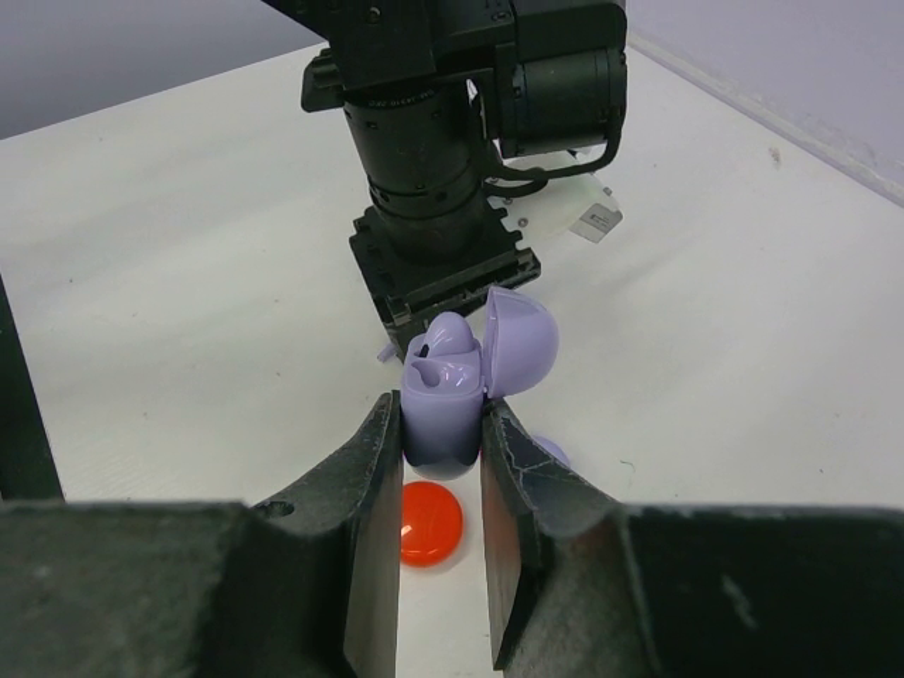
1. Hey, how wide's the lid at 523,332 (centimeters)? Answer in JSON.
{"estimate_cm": 1.8}
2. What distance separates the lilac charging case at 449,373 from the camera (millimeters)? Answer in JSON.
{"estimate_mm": 137}
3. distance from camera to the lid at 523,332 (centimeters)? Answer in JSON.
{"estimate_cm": 12.7}
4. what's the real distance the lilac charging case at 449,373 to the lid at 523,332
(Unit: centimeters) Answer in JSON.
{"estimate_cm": 2.2}
